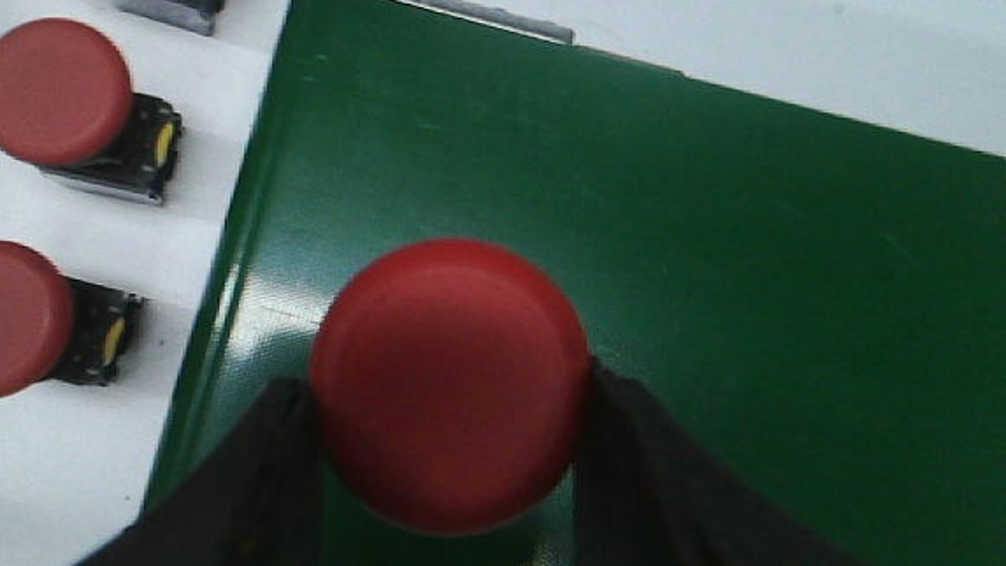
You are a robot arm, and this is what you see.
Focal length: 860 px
Is the breadth of the red button at [450, 355] smaller than 7cm? (Y/N)

Y.

What depth does the camera see the red button at [450, 355] at?

Somewhere near 12.0cm.

